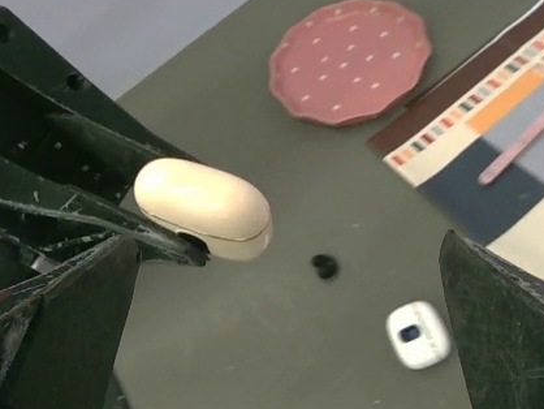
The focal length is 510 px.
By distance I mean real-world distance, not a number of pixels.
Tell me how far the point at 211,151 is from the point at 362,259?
0.243 meters

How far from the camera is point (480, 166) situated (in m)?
0.501

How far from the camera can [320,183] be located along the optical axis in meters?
0.560

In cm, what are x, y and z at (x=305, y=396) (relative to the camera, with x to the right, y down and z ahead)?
(3.0, 17.0, 46.2)

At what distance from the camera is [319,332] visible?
0.483 meters

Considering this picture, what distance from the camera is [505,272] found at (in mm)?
109

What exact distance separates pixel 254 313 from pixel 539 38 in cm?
43.5

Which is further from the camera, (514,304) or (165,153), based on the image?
(165,153)

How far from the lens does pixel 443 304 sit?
45.4 cm

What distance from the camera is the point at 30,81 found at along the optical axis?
204 millimetres

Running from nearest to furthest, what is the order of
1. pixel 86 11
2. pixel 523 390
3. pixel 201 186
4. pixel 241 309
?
pixel 523 390, pixel 201 186, pixel 241 309, pixel 86 11

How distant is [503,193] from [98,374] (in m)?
0.446

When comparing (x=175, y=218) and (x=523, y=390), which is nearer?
(x=523, y=390)

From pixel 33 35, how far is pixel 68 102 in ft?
0.099

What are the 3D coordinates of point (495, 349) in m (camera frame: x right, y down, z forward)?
(0.048, 0.031, 0.109)

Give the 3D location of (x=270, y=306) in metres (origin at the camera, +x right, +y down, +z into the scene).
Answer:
(-0.001, 0.101, 0.514)

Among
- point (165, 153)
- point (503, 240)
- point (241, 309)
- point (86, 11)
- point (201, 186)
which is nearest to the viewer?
point (201, 186)

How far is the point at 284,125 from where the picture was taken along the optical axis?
615mm

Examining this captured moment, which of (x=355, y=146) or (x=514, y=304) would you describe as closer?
(x=514, y=304)

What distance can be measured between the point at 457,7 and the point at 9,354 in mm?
651

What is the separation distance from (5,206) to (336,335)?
33.4 centimetres

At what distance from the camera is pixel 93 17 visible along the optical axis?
70.7 centimetres

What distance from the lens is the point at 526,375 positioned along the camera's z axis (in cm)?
9.5
